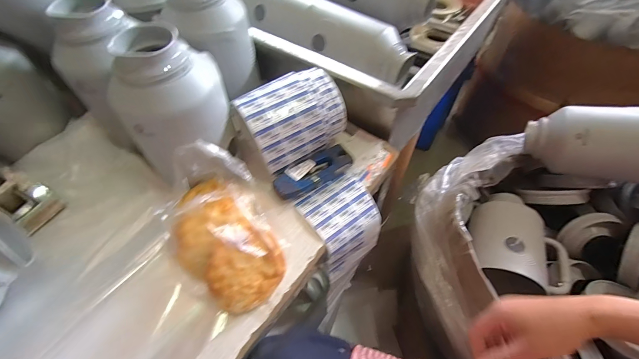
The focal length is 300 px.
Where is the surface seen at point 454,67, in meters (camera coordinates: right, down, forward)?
(0.369, -0.305, 0.824)

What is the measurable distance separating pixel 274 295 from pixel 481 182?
1.532ft

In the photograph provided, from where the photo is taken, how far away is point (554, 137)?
565 millimetres

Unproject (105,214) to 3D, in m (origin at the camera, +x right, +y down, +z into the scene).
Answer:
(-0.308, 0.050, 0.435)

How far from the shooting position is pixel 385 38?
1.867ft

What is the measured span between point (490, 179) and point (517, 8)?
0.786 metres

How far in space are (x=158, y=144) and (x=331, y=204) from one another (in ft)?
0.800

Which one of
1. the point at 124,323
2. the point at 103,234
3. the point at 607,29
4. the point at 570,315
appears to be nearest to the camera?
the point at 570,315

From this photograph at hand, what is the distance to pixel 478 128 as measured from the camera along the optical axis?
1.484 m

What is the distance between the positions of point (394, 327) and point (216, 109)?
2.685 ft

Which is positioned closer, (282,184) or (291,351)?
(291,351)

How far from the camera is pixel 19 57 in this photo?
0.421m

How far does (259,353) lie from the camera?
1.172ft

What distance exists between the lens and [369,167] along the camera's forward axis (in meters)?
0.502

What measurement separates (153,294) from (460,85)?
146.1cm

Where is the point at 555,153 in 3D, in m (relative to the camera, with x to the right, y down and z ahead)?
(0.454, -0.051, 0.582)

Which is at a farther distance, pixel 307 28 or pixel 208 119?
pixel 307 28

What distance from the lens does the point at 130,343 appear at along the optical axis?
0.343 m

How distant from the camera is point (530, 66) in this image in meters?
1.069

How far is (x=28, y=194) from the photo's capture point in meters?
0.425

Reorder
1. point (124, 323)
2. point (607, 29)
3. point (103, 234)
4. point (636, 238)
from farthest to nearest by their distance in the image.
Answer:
point (607, 29) → point (636, 238) → point (103, 234) → point (124, 323)

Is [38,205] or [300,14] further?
[300,14]

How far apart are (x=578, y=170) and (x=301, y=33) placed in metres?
0.604
